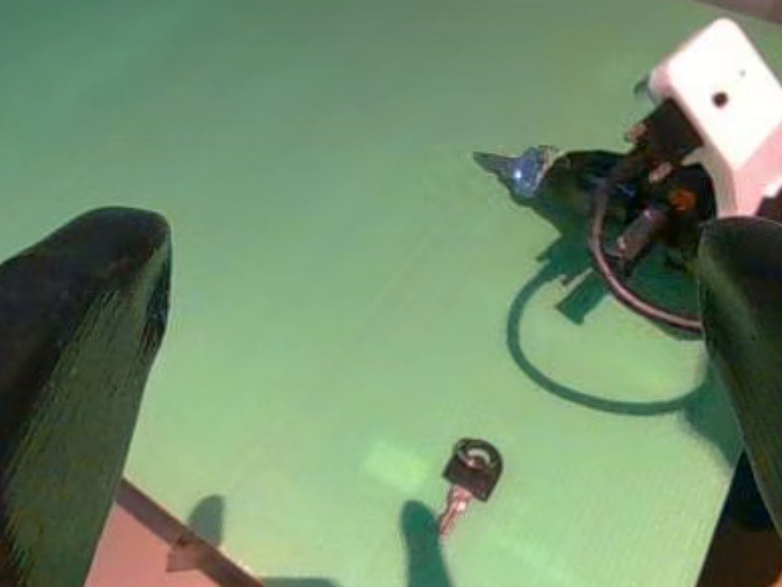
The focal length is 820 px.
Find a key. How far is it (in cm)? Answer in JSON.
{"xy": [472, 471], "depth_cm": 33.6}
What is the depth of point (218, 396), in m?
0.360
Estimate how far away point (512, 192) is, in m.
0.442
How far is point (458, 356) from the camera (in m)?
0.375
